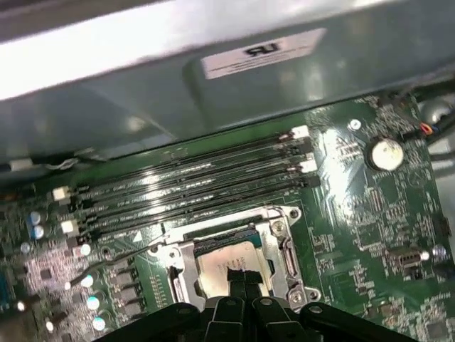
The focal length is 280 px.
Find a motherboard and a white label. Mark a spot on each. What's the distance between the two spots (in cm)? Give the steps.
Motherboard: pixel (316, 199), depth ~ 18.6 cm
White label: pixel (297, 45), depth ~ 7.4 cm
Gap in the image plane ~ 6.5 cm
Depth gap = 18.6 - 7.4 = 11.2 cm
Distance = sqrt(gap in the image plane**2 + depth gap**2) = sqrt(6.5**2 + 11.2**2) = 12.9 cm
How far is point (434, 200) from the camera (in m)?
0.186
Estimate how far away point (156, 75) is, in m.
0.071
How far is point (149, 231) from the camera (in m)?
0.187
